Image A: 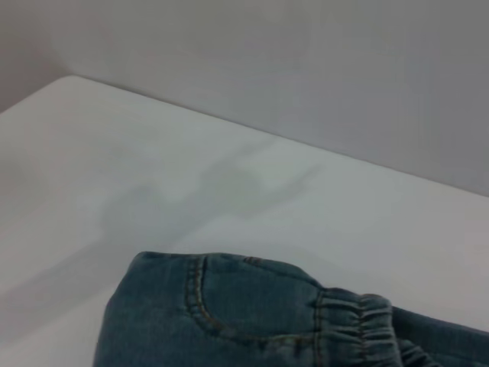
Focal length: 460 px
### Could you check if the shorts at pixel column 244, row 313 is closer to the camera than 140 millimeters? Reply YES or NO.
NO

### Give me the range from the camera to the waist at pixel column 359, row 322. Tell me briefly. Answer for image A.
It's roughly 267 millimeters from the lens.

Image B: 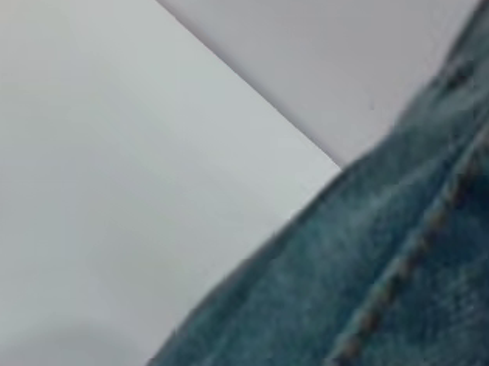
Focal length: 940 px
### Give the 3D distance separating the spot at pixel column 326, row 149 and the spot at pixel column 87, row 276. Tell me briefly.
Somewhere around 162 millimeters.

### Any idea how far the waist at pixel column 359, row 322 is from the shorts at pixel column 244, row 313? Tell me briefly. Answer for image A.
Roughly 68 millimeters in a straight line.

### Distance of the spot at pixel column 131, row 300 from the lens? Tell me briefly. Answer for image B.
It's 377 millimeters away.

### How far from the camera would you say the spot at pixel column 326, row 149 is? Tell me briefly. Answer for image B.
It's roughly 492 millimeters from the lens.

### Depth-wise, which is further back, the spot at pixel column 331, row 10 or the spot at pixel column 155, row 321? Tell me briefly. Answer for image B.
The spot at pixel column 331, row 10 is further.

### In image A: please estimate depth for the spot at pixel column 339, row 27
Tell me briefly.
Its depth is about 332 millimeters.

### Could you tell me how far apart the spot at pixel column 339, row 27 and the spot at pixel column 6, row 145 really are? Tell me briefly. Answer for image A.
I'd say 447 millimeters.

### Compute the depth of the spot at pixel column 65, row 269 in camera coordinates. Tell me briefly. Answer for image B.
I'd say 385 millimeters.

